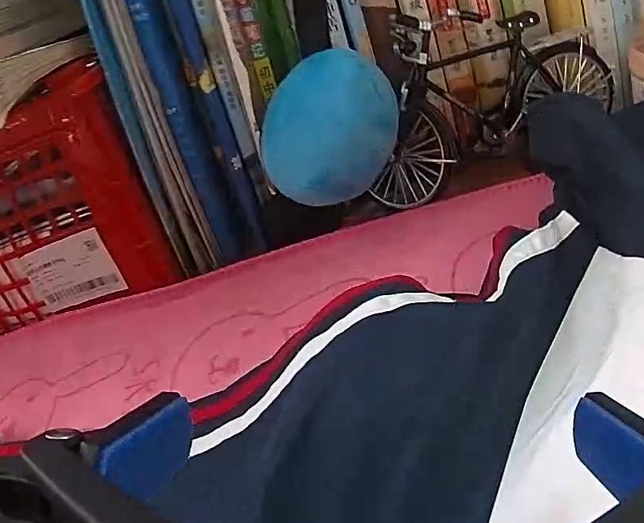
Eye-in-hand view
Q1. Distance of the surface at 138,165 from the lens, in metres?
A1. 0.298 metres.

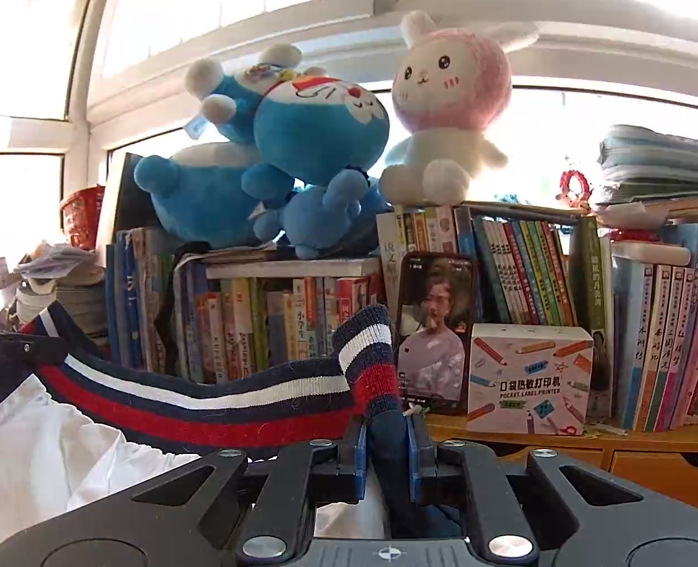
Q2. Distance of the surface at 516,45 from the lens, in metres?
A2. 0.439 metres.

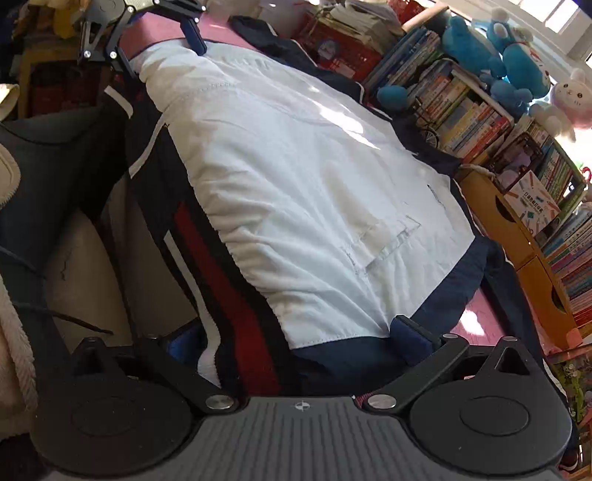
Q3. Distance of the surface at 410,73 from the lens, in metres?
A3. 0.565 metres.

